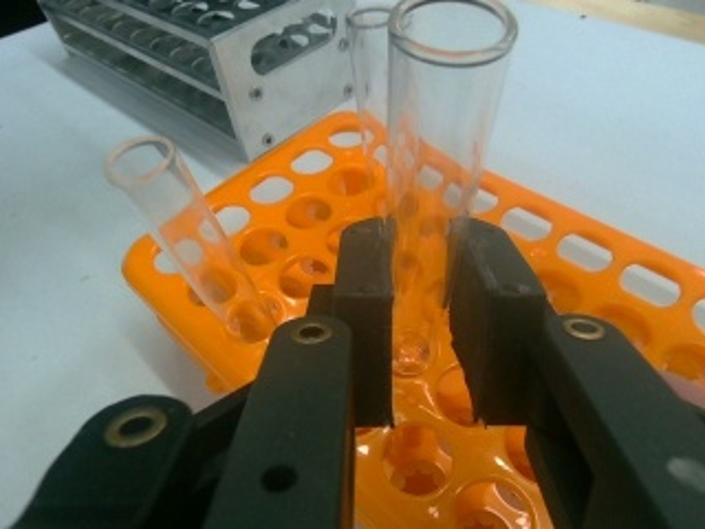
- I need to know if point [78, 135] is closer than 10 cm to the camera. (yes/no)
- no
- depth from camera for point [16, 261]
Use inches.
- Close to 10.1 in.
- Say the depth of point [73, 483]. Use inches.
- 2.0 in.
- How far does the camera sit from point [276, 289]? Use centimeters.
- It's about 16.2 cm away.
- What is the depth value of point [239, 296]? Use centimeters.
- Close to 13.8 cm.
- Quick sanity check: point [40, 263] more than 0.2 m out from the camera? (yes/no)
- yes
